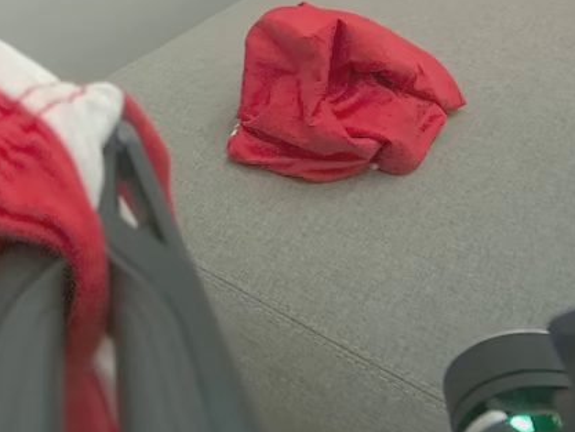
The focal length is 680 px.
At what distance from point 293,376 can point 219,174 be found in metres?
0.155

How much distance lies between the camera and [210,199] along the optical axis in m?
0.511

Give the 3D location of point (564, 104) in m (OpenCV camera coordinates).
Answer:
(0.232, -0.099, 0.646)

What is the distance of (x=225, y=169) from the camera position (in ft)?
1.741

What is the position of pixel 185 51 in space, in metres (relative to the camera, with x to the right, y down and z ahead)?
(-0.102, -0.171, 0.698)

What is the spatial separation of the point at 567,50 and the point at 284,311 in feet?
1.471

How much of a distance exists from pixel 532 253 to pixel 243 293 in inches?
7.32

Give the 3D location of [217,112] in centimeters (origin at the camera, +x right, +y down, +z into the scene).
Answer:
(-5.8, -8.9, 58.8)

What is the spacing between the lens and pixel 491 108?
0.624 m

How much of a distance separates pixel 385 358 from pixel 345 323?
0.029 metres

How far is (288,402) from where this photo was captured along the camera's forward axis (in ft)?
1.505

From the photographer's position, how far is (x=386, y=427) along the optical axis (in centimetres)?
43.8

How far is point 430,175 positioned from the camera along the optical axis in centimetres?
54.2

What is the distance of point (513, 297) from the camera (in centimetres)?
46.6

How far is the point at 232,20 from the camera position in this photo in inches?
30.95

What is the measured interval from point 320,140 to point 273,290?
0.110 metres

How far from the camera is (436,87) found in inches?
22.70
